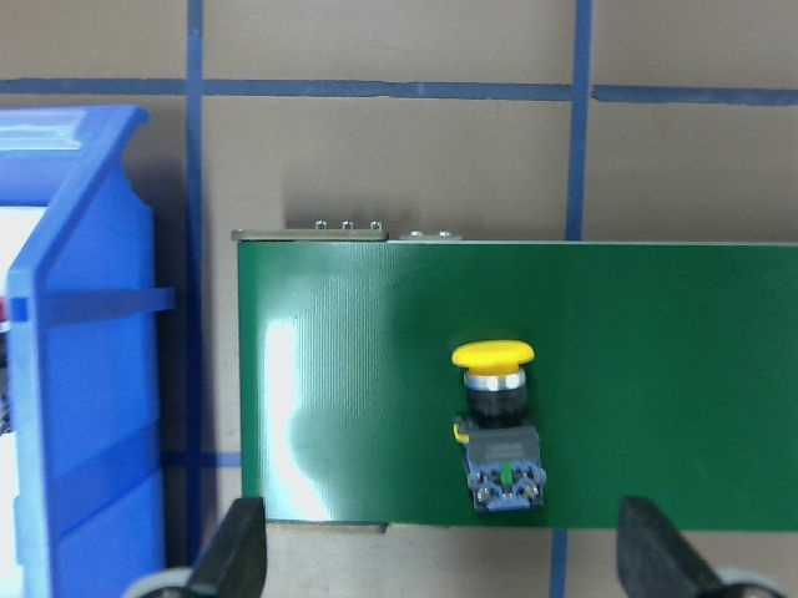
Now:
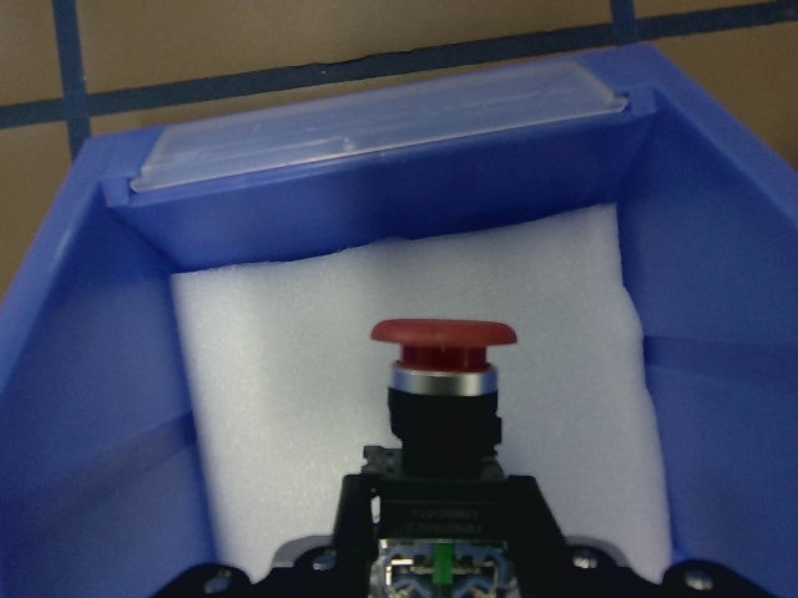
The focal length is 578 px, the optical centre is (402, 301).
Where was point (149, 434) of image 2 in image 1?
out of view
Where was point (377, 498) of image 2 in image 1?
moved
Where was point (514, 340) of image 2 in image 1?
moved
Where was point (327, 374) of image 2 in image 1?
out of view
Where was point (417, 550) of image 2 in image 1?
on the gripper
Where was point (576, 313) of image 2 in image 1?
hidden
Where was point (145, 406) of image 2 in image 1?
out of view
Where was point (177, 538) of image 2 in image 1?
out of view
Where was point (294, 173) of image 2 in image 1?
out of view
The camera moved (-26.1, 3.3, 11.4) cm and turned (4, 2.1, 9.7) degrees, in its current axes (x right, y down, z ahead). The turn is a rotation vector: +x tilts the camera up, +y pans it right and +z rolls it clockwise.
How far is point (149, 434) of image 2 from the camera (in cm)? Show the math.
Match in image 1: out of view, so can't triangulate
Estimated depth ~ 18.8 cm
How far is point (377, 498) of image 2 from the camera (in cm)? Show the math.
Match in image 1: it moved, so can't triangulate
Estimated depth ~ 14.0 cm
